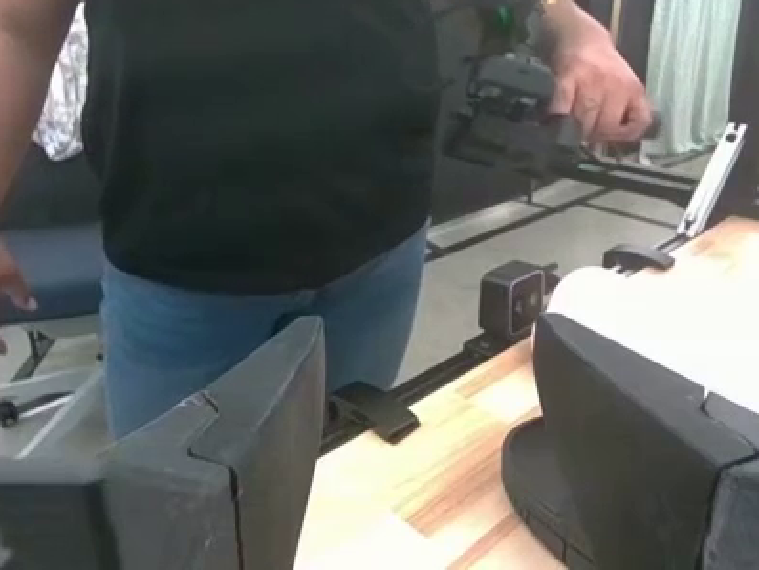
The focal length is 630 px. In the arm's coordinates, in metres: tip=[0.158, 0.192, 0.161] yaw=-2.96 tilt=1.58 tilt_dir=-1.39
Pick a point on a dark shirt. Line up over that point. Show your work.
Dark shirt: at (262, 98)
Going straight down, the gripper lands: below the image
Offset right in the image ≈ -0.099 m
Offset up in the image ≈ 0.391 m
Image right, in the arm's axes = (cos(yaw), sin(yaw)) = (cos(-2.96), sin(-2.96)) = (-0.984, -0.181)
Image up, in the arm's axes = (-sin(yaw), cos(yaw)) = (0.181, -0.984)
Move = offset right × image right + offset up × image up = -0.099 × (-0.984, -0.181) + 0.391 × (0.181, -0.984) = (0.168, -0.367) m
Goal = tip + move = (0.158, 0.192) + (0.168, -0.367) = (0.326, -0.175) m
Distance to move = √(0.168² + (-0.367)²) = 0.404 m
Lined up before the move (within 0.02 m)? 0.404 ≥ 0.02, so no
